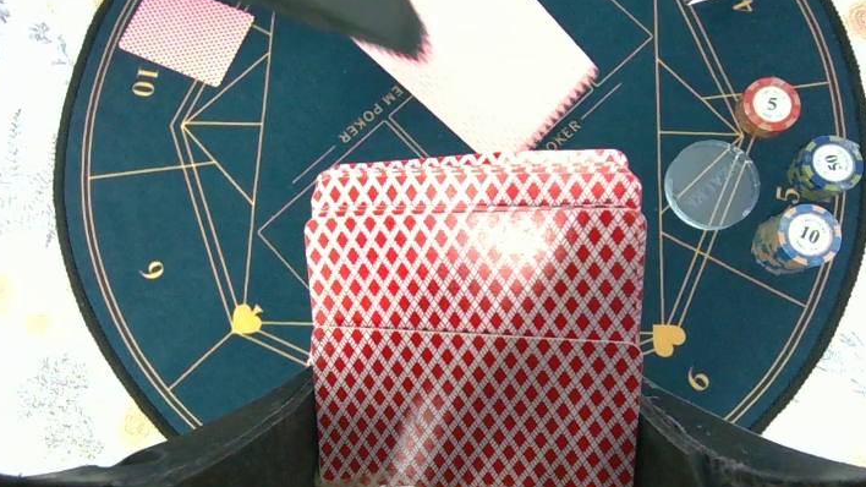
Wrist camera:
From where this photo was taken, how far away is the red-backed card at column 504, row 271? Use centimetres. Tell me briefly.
9.4 centimetres from the camera.
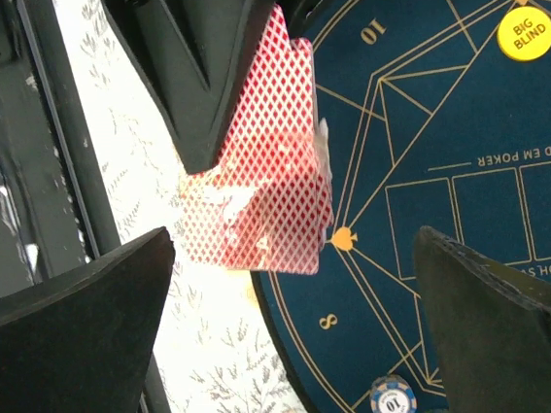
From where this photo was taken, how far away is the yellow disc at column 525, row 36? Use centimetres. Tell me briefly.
39.1 centimetres from the camera.
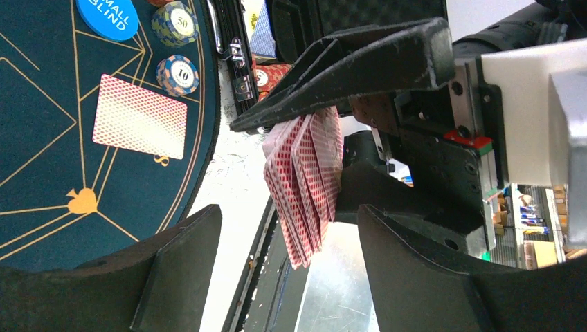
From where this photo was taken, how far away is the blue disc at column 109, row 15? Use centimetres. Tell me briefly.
26.4 centimetres from the camera.
